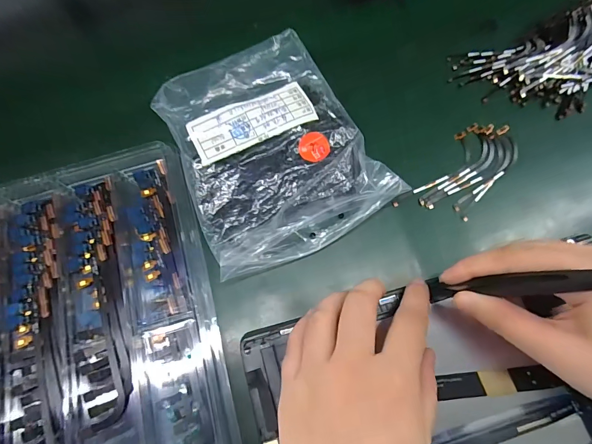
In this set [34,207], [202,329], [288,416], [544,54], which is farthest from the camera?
[544,54]

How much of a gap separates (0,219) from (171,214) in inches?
5.02

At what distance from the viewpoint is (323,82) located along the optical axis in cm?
28.5

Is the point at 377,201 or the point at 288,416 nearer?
the point at 288,416

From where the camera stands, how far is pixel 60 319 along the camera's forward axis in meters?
0.228

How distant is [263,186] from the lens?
0.838 ft

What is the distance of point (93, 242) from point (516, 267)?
0.267 m

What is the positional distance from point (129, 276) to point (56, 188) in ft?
0.312

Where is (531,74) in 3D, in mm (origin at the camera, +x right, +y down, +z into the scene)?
(198, -124, 281)

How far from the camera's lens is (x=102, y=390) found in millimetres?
216

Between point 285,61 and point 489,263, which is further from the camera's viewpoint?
point 285,61

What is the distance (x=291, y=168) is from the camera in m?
0.258

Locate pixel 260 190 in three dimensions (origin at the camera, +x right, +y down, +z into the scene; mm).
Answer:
(-27, -24, 255)

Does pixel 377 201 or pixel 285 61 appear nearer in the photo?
pixel 377 201

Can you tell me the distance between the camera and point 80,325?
9.09 inches

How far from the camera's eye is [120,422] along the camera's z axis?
212mm

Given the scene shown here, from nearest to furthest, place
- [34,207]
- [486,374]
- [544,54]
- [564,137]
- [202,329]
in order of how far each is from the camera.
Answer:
[486,374] → [202,329] → [34,207] → [544,54] → [564,137]

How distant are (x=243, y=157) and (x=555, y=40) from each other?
28.9 centimetres

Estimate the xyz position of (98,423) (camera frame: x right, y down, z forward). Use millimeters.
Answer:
(-121, 123, 209)

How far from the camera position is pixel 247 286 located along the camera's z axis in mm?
243

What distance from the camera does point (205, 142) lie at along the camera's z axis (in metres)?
0.259

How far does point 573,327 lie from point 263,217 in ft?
0.624

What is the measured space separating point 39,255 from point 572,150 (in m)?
0.630
